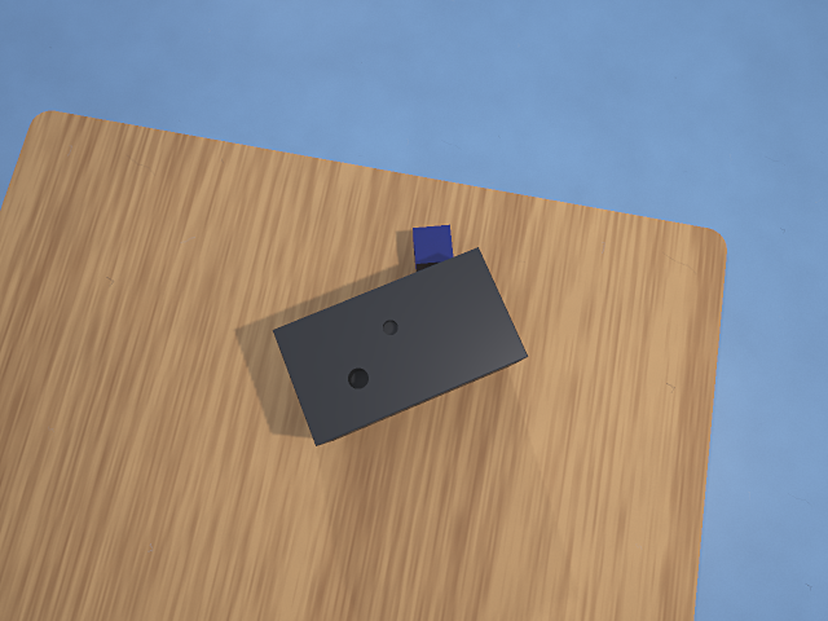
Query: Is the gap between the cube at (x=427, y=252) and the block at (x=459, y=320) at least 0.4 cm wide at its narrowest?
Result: yep
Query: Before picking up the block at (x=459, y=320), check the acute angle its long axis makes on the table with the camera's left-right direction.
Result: 23°
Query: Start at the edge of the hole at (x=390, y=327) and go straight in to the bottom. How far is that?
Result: 0.4 cm
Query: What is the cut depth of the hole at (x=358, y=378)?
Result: 1.3 cm
